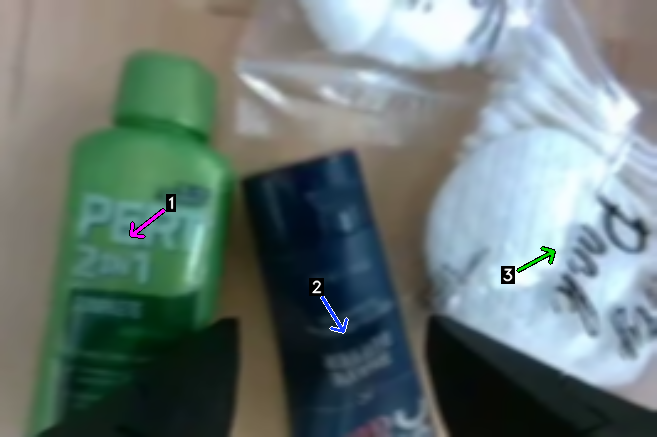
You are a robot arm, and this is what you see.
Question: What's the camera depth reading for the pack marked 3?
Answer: About 4.7 in from the camera.

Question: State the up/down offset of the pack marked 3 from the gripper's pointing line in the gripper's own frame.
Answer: 0.6 in up in the tool frame.

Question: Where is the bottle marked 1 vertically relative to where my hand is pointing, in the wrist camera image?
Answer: Roughly 1.1 in up.

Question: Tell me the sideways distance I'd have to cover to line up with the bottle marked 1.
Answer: Estimate: 1.8 in left.

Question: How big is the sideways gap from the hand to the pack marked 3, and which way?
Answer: Just about 2.1 in right.

